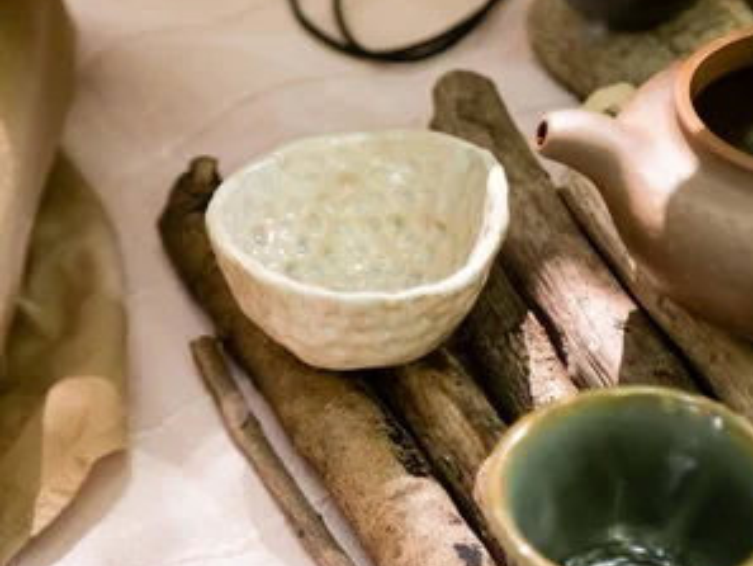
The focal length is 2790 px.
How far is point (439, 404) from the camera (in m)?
0.678
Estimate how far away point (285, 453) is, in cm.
69.7
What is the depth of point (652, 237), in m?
0.667
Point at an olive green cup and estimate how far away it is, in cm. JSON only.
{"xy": [637, 521], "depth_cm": 63.7}
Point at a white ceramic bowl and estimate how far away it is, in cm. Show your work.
Pixel: (361, 242)
Endpoints: (221, 267), (505, 217)
Apparent size = √((505 − 221)² + (267 − 217)²) = 288 px
Physical size ≈ 7.3 cm
Depth = focal length × physical size / apparent size = 2790 × 7.3 / 288 = 70.7 cm
